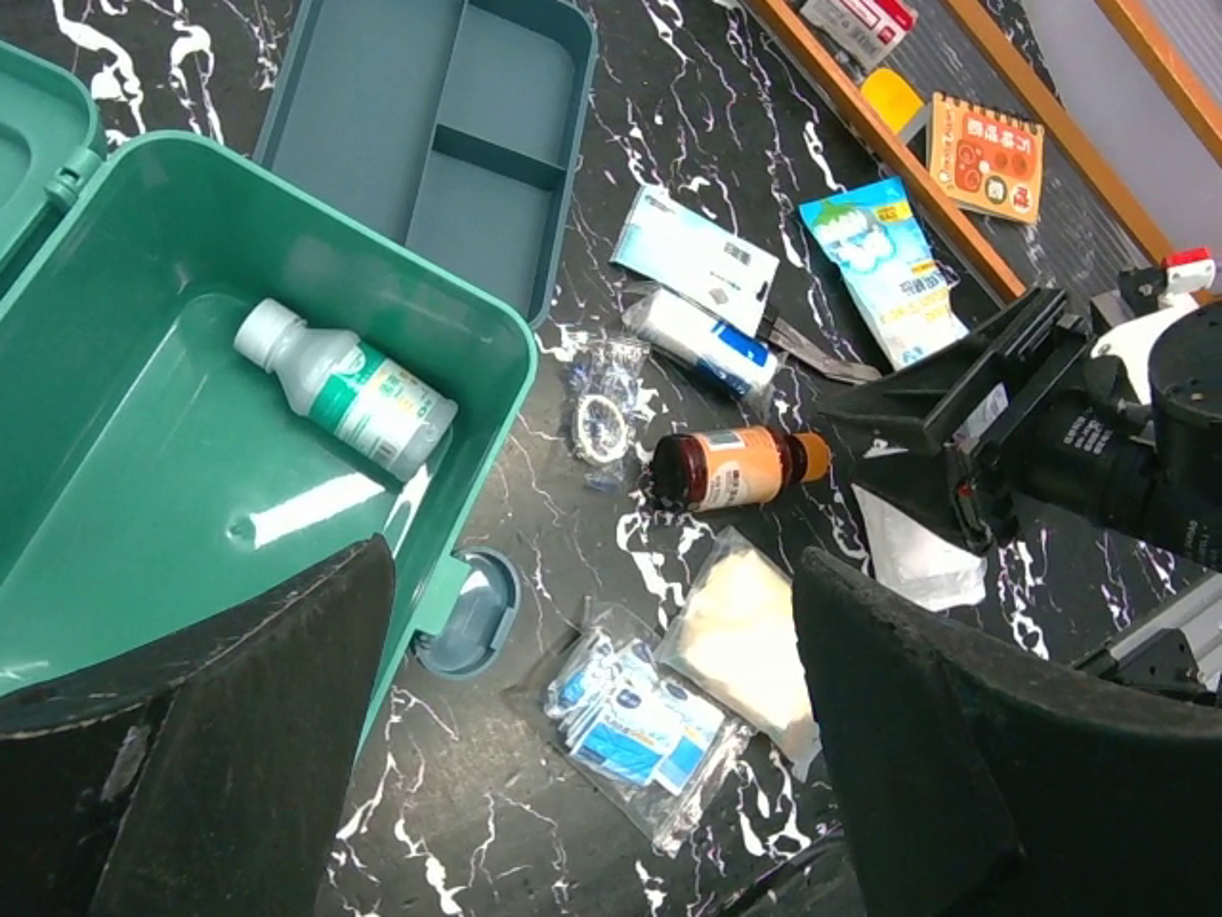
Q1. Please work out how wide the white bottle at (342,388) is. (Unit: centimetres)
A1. 4.2 cm.

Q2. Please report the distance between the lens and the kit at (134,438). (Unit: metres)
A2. 0.335 m.

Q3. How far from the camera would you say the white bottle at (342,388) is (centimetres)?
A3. 33.0 cm.

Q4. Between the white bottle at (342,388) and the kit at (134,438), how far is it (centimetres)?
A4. 9.9 cm.

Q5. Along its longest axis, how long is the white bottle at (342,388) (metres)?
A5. 0.099 m.

